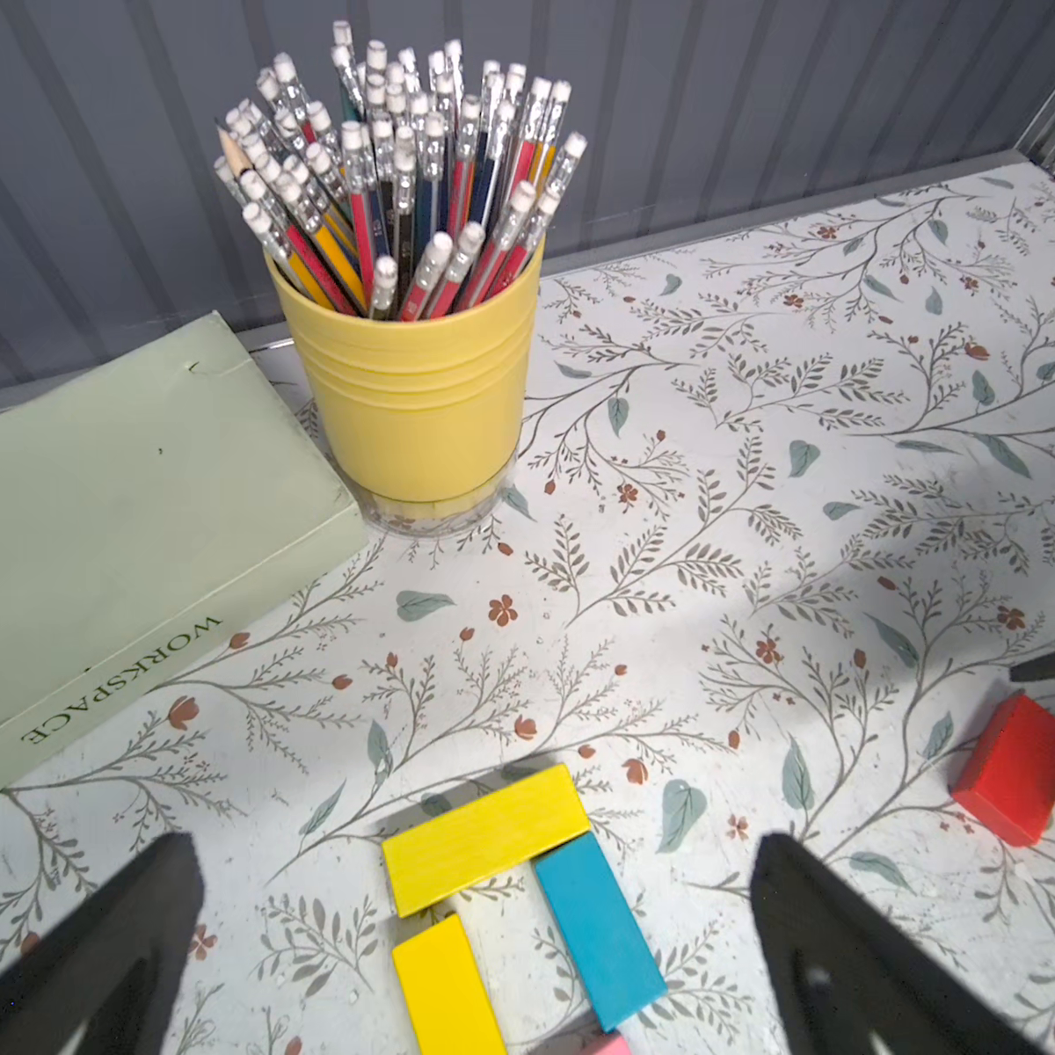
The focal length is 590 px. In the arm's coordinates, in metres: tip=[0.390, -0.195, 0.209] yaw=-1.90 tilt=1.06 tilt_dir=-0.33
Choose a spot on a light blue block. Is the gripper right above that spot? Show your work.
Light blue block: at (622, 979)
Where the gripper would land: (467, 914)
Gap right in the image ≈ 0.062 m
Gap up in the image ≈ -0.021 m
Image right, in the arm's axes = (cos(yaw), sin(yaw)) = (cos(-1.90), sin(-1.90)) = (-0.323, -0.946)
Image up, in the arm's axes = (-sin(yaw), cos(yaw)) = (0.946, -0.323)
Move = gap right · image right + gap up · image up = 0.062 · (-0.323, -0.946) + (-0.021) · (0.946, -0.323) = (-0.040, -0.052) m
Target = tip + move = (0.390, -0.195) + (-0.040, -0.052) = (0.350, -0.247) m
Length of the move = √((-0.040)² + (-0.052)²) = 0.066 m
Lined up (within 0.02 m)? 0.066 ≥ 0.02, so no
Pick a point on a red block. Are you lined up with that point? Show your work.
Red block: at (1027, 745)
Where the gripper would land: (467, 914)
Gap right in the image ≈ 0.263 m
Gap up in the image ≈ 0.062 m
Image right, in the arm's axes = (cos(yaw), sin(yaw)) = (cos(-1.90), sin(-1.90)) = (-0.323, -0.946)
Image up, in the arm's axes = (-sin(yaw), cos(yaw)) = (0.946, -0.323)
Move = gap right · image right + gap up · image up = 0.263 · (-0.323, -0.946) + 0.062 · (0.946, -0.323) = (-0.026, -0.269) m
Target = tip + move = (0.390, -0.195) + (-0.026, -0.269) = (0.364, -0.464) m
Length of the move = √((-0.026)² + (-0.269)²) = 0.270 m
Lined up (within 0.02 m)? 0.270 ≥ 0.02, so no
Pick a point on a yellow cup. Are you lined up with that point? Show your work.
Yellow cup: at (417, 386)
Where the gripper would land: (467, 914)
Gap right in the image ≈ -0.022 m
Gap up in the image ≈ 0.166 m
Image right, in the arm's axes = (cos(yaw), sin(yaw)) = (cos(-1.90), sin(-1.90)) = (-0.323, -0.946)
Image up, in the arm's axes = (-sin(yaw), cos(yaw)) = (0.946, -0.323)
Move = gap right · image right + gap up · image up = -0.022 · (-0.323, -0.946) + 0.166 · (0.946, -0.323) = (0.164, -0.033) m
Target = tip + move = (0.390, -0.195) + (0.164, -0.033) = (0.554, -0.228) m
Length of the move = √(0.164² + (-0.033)²) = 0.167 m
Lined up (within 0.02 m)? 0.167 ≥ 0.02, so no
